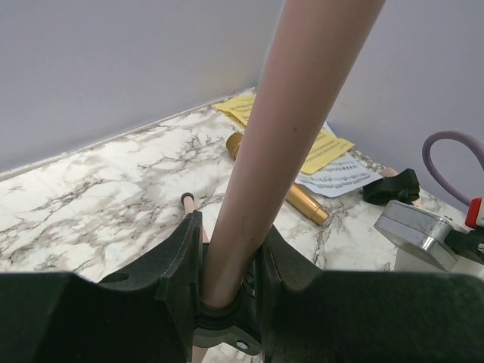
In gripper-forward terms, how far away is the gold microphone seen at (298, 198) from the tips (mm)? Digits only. 228
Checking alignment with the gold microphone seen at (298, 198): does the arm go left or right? right
